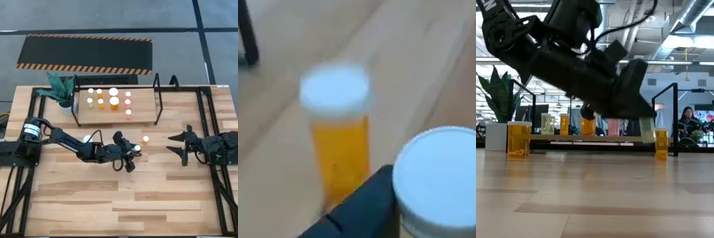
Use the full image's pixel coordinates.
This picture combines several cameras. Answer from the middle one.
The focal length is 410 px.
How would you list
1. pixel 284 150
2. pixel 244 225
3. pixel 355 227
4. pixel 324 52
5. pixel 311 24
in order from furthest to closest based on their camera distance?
pixel 311 24 → pixel 324 52 → pixel 284 150 → pixel 244 225 → pixel 355 227

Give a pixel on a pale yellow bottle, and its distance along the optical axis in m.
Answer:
(452, 211), 0.084 m

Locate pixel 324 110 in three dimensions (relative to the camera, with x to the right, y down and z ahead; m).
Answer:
(-0.011, -0.003, 0.149)

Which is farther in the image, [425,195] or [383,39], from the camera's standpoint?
[383,39]

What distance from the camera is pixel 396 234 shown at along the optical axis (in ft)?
0.294

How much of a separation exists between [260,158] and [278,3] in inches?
6.38

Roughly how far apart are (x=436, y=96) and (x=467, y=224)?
0.167 meters

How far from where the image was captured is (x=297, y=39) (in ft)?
0.962

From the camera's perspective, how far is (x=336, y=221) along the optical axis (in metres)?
0.074

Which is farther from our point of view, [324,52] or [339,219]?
[324,52]

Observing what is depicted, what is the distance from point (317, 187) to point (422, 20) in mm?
165

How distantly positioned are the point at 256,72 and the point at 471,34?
15.2cm

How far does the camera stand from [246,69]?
10.66 inches

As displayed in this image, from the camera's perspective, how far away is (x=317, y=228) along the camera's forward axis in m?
0.072

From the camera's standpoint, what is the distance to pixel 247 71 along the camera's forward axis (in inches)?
10.61

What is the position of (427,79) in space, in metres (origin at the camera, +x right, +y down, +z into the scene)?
(0.045, -0.025, 0.255)

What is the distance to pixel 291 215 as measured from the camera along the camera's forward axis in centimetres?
18.9

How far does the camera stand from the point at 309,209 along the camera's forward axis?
0.626ft
